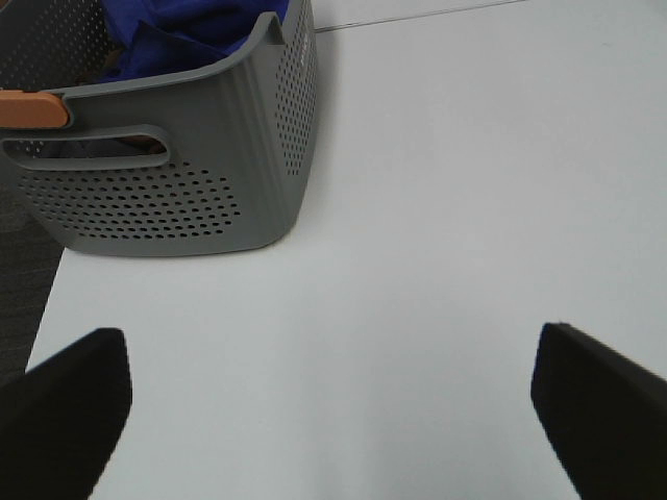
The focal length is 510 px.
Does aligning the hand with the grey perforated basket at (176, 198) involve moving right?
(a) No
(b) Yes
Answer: a
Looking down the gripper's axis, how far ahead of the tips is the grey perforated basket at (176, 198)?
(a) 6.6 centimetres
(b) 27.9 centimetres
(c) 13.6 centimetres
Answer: b
